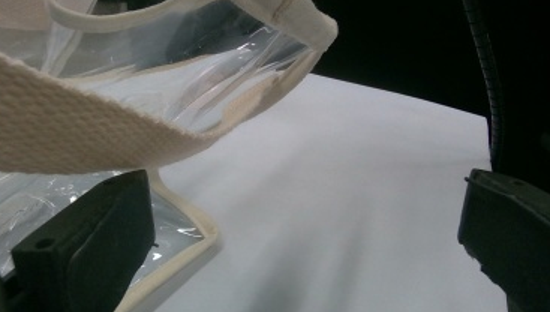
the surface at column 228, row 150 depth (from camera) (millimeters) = 316
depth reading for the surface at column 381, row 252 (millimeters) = 224
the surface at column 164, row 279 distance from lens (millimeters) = 168
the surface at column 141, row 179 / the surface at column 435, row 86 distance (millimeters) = 672
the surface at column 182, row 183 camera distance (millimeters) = 260
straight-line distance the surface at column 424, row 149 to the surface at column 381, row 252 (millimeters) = 221
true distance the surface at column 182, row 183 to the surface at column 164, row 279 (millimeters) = 102
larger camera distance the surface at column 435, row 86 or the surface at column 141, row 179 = surface at column 435, row 86
